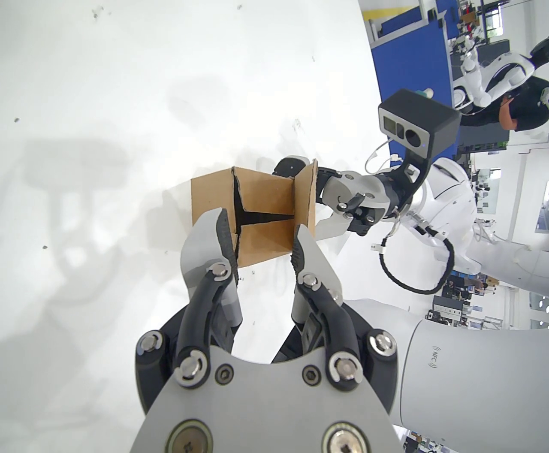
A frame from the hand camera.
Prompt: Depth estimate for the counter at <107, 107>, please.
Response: 16.6 centimetres

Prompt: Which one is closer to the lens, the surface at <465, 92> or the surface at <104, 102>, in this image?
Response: The surface at <104, 102>

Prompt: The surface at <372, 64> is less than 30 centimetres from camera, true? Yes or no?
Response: No

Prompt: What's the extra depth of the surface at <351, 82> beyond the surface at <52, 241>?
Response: 29.8 centimetres

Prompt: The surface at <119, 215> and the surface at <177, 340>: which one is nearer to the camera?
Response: The surface at <177, 340>

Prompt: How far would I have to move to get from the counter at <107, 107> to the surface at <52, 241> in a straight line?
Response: 11.9 centimetres

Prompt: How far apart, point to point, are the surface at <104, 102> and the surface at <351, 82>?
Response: 48.9 centimetres

